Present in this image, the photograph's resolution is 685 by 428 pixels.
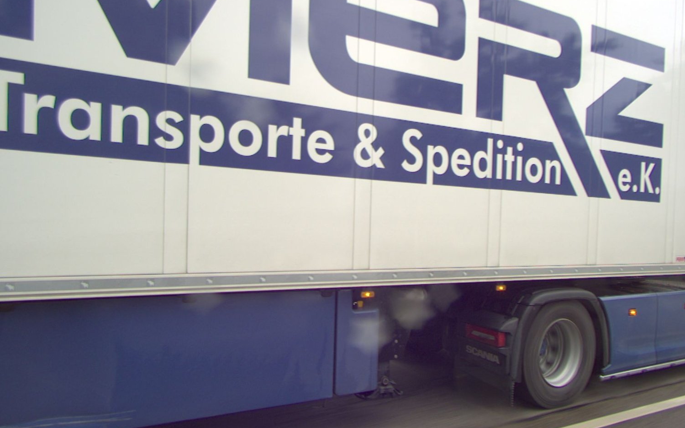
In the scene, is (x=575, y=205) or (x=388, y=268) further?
(x=575, y=205)

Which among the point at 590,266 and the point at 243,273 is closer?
the point at 243,273

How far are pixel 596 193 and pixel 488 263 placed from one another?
1.45 metres

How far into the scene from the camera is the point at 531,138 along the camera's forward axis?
374cm

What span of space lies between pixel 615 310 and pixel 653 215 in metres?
1.03

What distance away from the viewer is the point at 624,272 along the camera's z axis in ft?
14.2

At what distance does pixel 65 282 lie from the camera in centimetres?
220

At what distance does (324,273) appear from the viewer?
9.51 feet

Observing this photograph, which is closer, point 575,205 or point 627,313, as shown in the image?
point 575,205

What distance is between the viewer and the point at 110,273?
2266 mm

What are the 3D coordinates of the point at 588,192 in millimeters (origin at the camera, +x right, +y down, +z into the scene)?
(2220, -177, 4132)

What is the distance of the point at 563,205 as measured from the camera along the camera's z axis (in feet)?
13.0

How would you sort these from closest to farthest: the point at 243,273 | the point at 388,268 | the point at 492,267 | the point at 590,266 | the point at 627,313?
the point at 243,273 < the point at 388,268 < the point at 492,267 < the point at 590,266 < the point at 627,313

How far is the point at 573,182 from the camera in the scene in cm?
401

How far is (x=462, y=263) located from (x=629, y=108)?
2.43m

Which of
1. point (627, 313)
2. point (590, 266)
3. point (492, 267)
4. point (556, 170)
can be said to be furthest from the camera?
point (627, 313)

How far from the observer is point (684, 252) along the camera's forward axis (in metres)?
5.04

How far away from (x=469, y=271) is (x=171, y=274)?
219cm

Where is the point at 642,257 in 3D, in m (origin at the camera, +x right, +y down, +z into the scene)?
(2.94, 0.42, 4.46)

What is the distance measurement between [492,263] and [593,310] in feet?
4.46

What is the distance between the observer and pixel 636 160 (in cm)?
446

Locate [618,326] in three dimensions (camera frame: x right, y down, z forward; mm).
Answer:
(2653, 1051, 4357)

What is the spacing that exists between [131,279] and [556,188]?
338 cm
